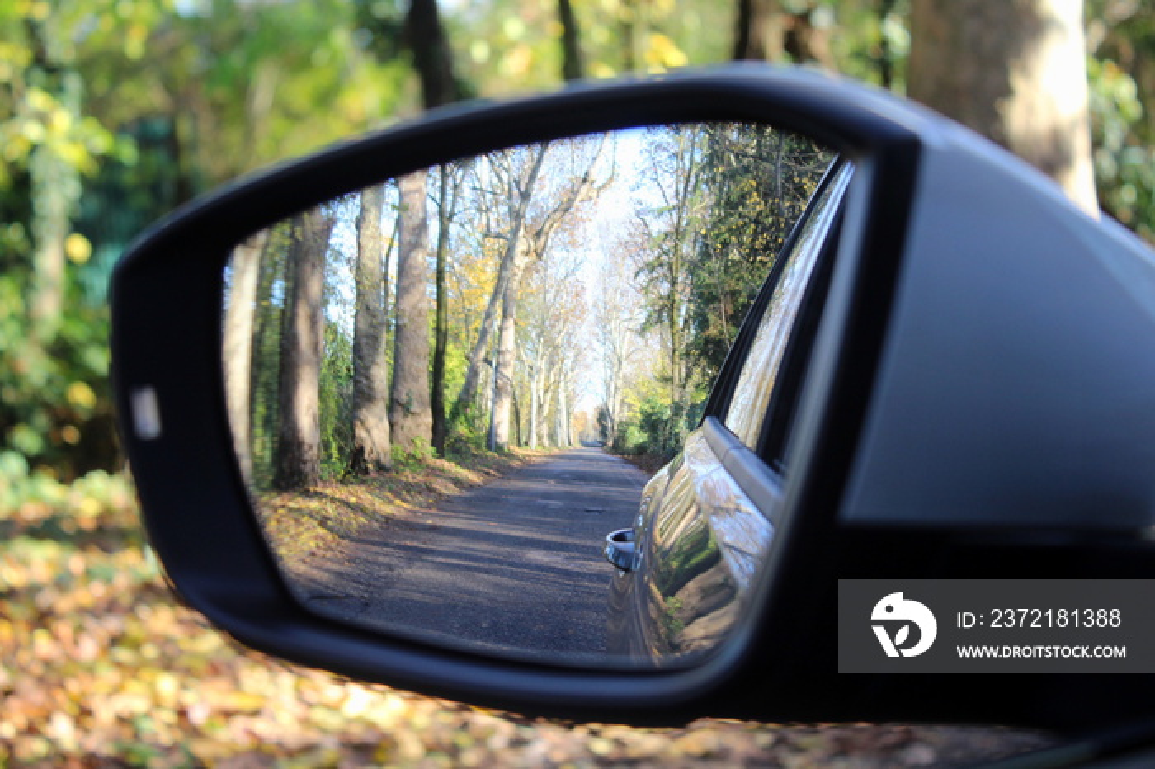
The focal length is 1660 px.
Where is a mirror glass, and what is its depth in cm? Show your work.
Pixel: (505, 382)
Endpoints: (287, 575), (792, 134)
Span in the image = √((792 - 287)² + (575 - 134)²) = 670 px
Physical span ≈ 17.8 cm
Distance from the camera = focal length × physical span / span in the image = 1660 × 17.8 / 670 = 44.1 cm
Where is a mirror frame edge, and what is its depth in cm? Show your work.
Pixel: (192, 383)
Endpoints: (165, 568), (845, 86)
Span in the image = √((845 - 165)² + (568 - 86)²) = 834 px
Physical span ≈ 22.8 cm
Distance from the camera = focal length × physical span / span in the image = 1660 × 22.8 / 834 = 45.4 cm
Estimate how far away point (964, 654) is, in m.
0.38
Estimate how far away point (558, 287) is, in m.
0.42
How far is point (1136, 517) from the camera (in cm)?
37.7
